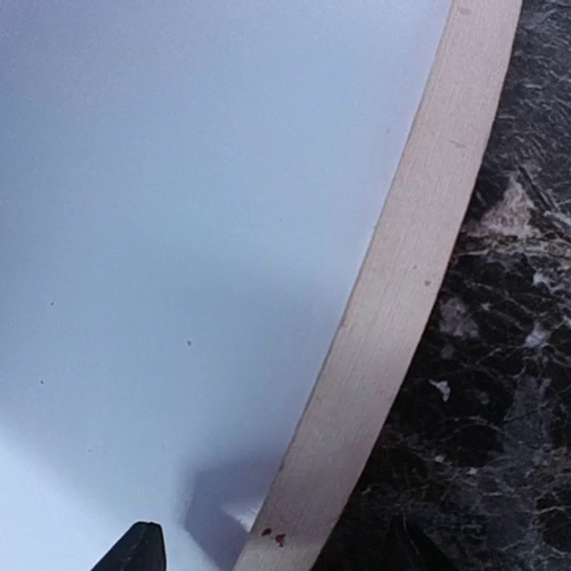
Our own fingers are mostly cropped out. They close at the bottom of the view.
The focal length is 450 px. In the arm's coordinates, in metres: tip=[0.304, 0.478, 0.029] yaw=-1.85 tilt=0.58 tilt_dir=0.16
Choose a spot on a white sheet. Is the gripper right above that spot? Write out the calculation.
White sheet: at (128, 263)
Spot straight below the gripper: (274, 545)
Error right in the picture ≈ -0.043 m
Error up in the picture ≈ 0.068 m
Picture right, in the arm's axes = (cos(yaw), sin(yaw)) = (cos(-1.85), sin(-1.85)) = (-0.276, -0.961)
Picture up, in the arm's axes = (-sin(yaw), cos(yaw)) = (0.961, -0.276)
Move = error right * picture right + error up * picture up = -0.043 * (-0.276, -0.961) + 0.068 * (0.961, -0.276) = (0.077, 0.023) m
Target = tip + move = (0.304, 0.478) + (0.077, 0.023) = (0.381, 0.501) m
Length of the move = sqrt(0.077^2 + 0.023^2) = 0.080 m
Lined up (within 0.02 m)? 0.080 >= 0.02, so no
